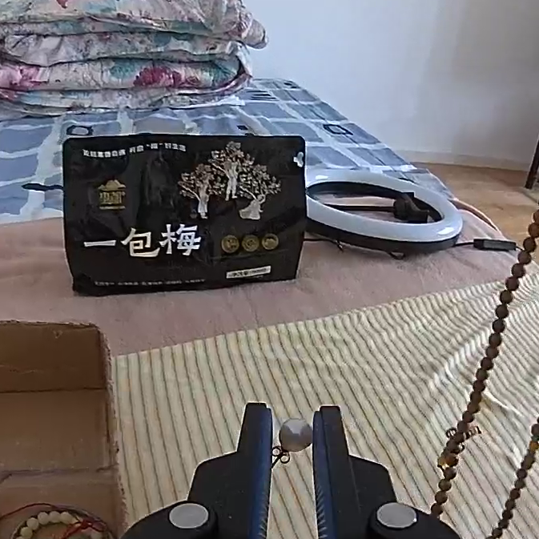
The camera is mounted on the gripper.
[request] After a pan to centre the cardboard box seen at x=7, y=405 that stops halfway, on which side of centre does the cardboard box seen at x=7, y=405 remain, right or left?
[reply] left
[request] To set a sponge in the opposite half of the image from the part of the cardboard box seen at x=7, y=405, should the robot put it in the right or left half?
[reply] right
